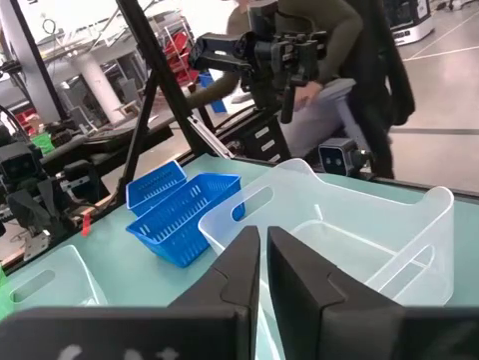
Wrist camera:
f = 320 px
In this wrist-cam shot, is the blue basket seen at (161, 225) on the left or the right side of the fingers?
left

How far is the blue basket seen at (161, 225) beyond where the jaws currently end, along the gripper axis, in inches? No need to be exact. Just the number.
13

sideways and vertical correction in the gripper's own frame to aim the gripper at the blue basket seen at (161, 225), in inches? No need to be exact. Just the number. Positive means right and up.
(-5, -7)

